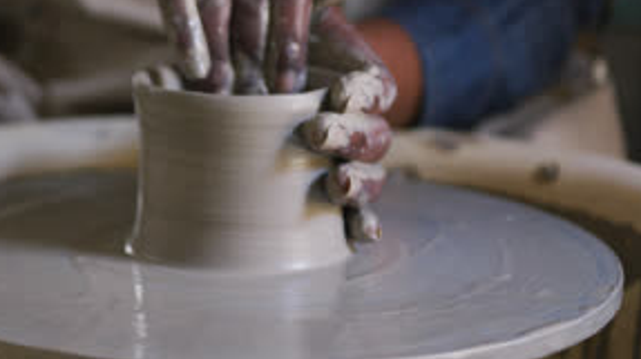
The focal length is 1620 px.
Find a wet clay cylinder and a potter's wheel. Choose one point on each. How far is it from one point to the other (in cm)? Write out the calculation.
Wet clay cylinder: at (231, 183), depth ≈ 69.7 cm
Potter's wheel: at (235, 324), depth ≈ 65.1 cm
Difference across the image ≈ 5.8 cm
Depth difference = 69.7 - 65.1 = 4.6 cm
Distance = √(difference across the image² + depth difference²) = √(5.8² + 4.6²) = 7.4 cm
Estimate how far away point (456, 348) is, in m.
0.630
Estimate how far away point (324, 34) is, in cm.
75.9
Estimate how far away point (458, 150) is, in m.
0.893
